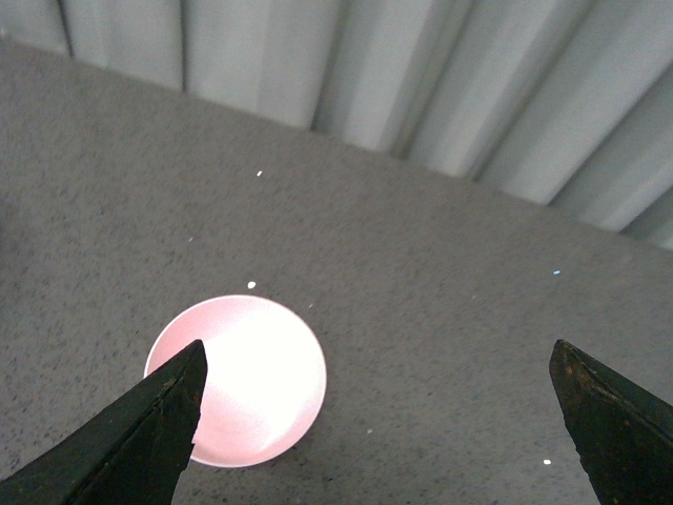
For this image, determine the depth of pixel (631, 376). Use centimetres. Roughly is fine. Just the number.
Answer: 43
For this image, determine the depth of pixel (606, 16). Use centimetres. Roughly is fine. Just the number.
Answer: 45
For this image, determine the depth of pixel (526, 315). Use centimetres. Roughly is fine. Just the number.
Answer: 45
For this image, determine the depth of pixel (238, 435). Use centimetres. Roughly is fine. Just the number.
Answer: 30
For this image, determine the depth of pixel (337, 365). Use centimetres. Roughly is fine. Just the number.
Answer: 36
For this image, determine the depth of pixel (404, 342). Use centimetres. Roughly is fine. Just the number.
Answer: 39
